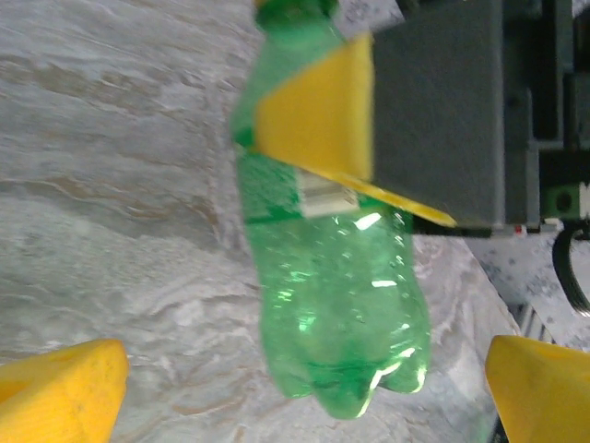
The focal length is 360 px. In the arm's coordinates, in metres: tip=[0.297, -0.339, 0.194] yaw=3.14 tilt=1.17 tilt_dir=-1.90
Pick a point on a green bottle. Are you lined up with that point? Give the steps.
Green bottle: pixel (336, 305)
Going straight down, the gripper lands at: (125, 420)
Gap right in the image: about 0.020 m
Gap up in the image: about 0.021 m
Image right, in the arm's axes = (cos(yaw), sin(yaw)) = (cos(3.14), sin(3.14)) = (-1.000, 0.002)
Image up, in the arm's axes = (-sin(yaw), cos(yaw)) = (-0.002, -1.000)
Move = gap right * image right + gap up * image up = 0.020 * (-1.000, 0.002) + 0.021 * (-0.002, -1.000) = (-0.020, -0.021) m
Goal = tip + move = (0.297, -0.339) + (-0.020, -0.021) = (0.277, -0.360) m
Distance to move = sqrt((-0.020)^2 + (-0.021)^2) = 0.029 m
Lined up (within 0.02 m)? 0.029 >= 0.02, so no
